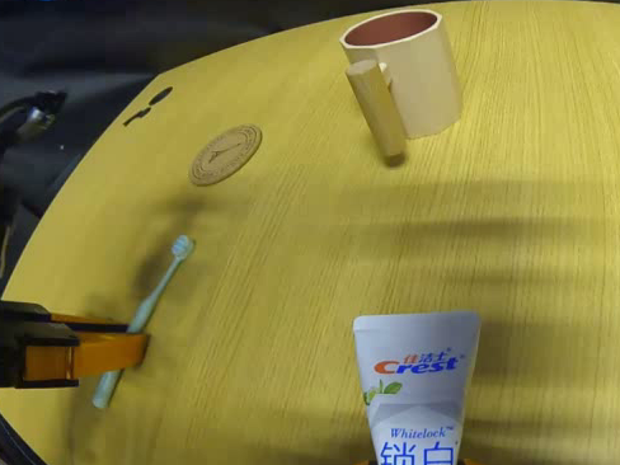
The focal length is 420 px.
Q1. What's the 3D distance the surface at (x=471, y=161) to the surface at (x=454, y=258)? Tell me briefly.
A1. I'd say 0.09 m.

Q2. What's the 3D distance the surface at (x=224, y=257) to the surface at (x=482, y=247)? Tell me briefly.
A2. I'd say 0.21 m.

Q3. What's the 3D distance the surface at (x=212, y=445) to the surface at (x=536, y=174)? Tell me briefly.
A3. I'd say 0.31 m.

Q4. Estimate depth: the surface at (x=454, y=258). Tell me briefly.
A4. Approximately 0.24 m.

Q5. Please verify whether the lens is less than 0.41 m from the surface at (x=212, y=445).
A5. yes

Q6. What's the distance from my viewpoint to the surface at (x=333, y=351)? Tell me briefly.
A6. That's 0.24 m.

